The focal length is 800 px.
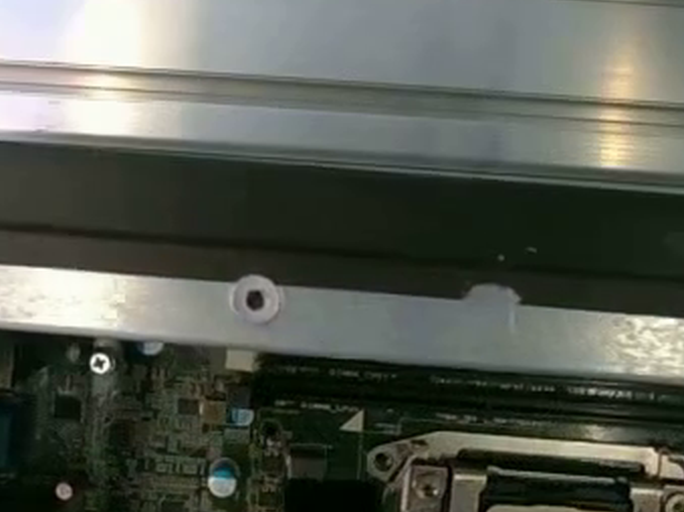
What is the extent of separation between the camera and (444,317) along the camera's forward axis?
0.08 m

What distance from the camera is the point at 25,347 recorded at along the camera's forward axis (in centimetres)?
21.7

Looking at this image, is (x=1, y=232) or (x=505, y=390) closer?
(x=1, y=232)

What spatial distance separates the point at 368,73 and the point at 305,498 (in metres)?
0.15

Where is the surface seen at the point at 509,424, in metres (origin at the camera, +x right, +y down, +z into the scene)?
(0.047, 0.048, 0.235)

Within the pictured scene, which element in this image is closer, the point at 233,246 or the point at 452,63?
the point at 233,246

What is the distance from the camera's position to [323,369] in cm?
23.0

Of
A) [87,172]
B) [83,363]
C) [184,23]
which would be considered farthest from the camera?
[184,23]

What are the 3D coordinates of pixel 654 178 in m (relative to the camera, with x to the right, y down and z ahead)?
(0.099, -0.025, 0.262)

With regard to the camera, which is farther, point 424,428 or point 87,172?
point 424,428

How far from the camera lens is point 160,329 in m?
0.08

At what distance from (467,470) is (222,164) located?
0.18 m

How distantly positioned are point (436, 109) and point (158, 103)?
9.0 centimetres

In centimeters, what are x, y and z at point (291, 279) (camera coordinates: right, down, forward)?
(-0.5, 0.2, 7.9)

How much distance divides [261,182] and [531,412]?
17.7cm

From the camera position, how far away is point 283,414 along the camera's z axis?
23.2 cm

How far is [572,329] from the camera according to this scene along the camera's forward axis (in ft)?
0.27

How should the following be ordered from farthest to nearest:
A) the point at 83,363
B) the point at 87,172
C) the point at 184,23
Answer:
the point at 184,23, the point at 83,363, the point at 87,172

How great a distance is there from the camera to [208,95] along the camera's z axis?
0.25m

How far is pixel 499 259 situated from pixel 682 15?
218mm

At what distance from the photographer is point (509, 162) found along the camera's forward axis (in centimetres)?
26.0

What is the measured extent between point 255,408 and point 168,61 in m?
0.11

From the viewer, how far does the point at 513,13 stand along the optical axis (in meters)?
0.26
